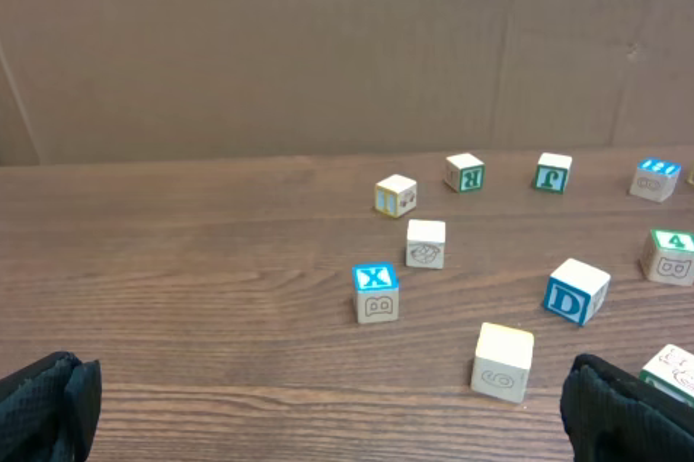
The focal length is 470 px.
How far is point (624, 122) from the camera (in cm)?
57.0
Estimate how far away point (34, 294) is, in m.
0.40
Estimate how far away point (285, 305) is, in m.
0.37
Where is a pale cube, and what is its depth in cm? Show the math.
Position in the image: (507, 343)
Edge pixels: (495, 397), (509, 328)
Apparent size = sqrt((509 - 495)**2 + (397 - 328)**2) = 70 px
Physical size ~ 4.1 cm
Distance = focal length * physical size / apparent size = 470 * 4.1 / 70 = 27.5 cm
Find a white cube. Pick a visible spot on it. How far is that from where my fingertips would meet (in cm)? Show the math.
Where the fingertips would meet: pixel (308, 379), depth ~ 9.5 cm
White cube: pixel (425, 231), depth ~ 38.7 cm
Forward = object depth - fingertip depth = 38.7 - 9.5 = 29.2 cm
Right of the fingertips ~ 9.3 cm
Down from the fingertips ~ -1.8 cm
Distance = sqrt(forward**2 + right**2 + down**2) = sqrt(29.2**2 + 9.3**2 + (-1.8)**2) = 30.7 cm
